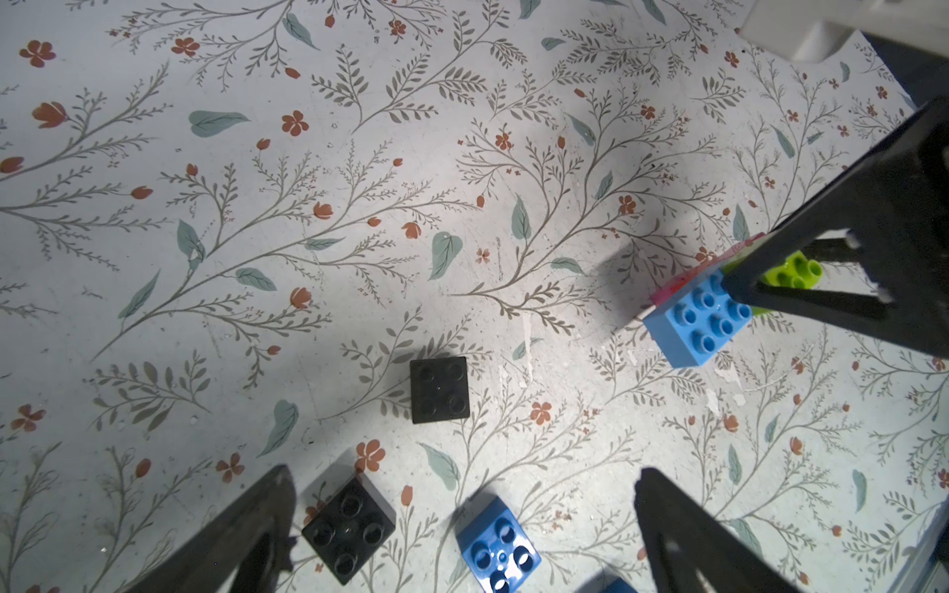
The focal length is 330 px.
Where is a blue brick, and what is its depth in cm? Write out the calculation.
Position in the image: (502, 559)
Opposite edges: (469, 567), (523, 532)
Apparent size = √((523 - 469)² + (567 - 532)²) = 64 px
Physical size ≈ 3.1 cm
Depth = focal length × physical size / apparent size = 330 × 3.1 / 64 = 16.0 cm
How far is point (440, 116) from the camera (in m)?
0.242
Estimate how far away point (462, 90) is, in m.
0.251
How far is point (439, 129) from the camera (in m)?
0.239
